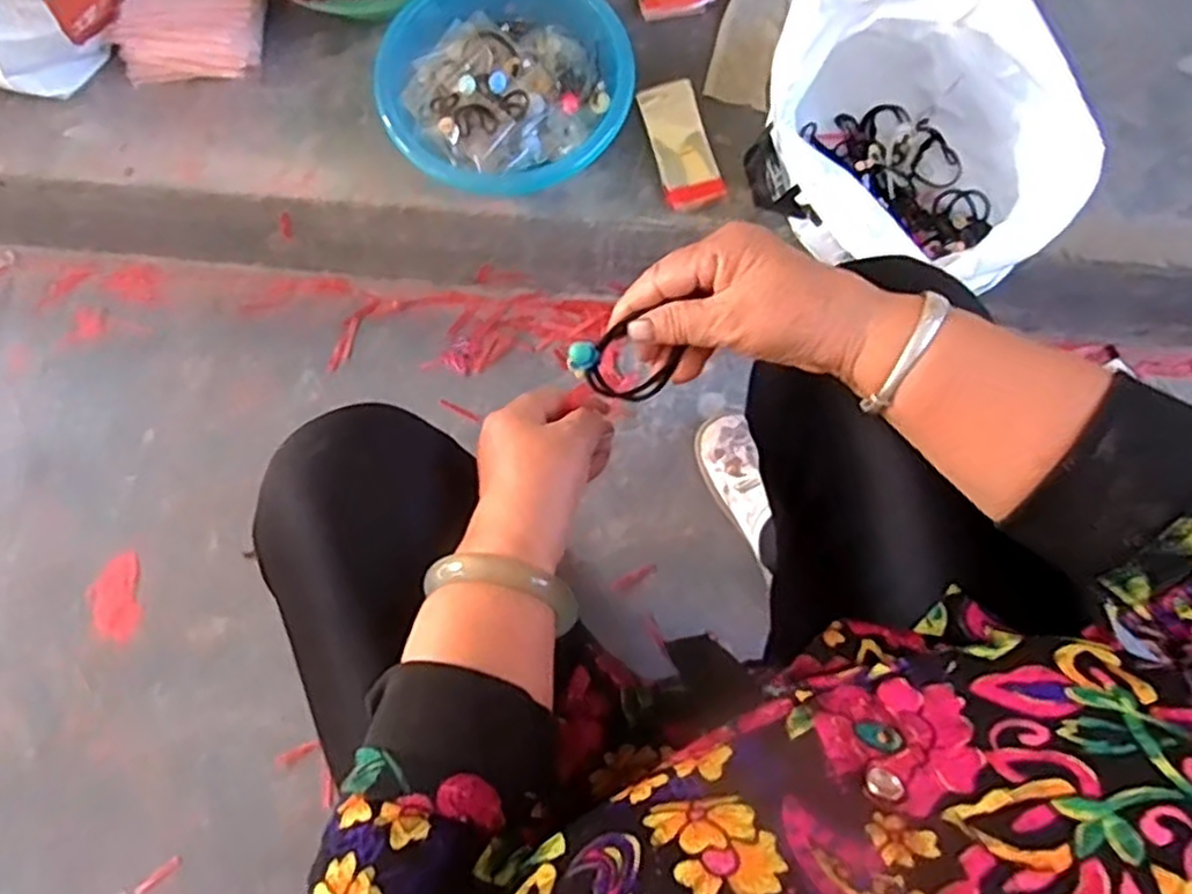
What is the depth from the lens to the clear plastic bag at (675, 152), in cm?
75.0
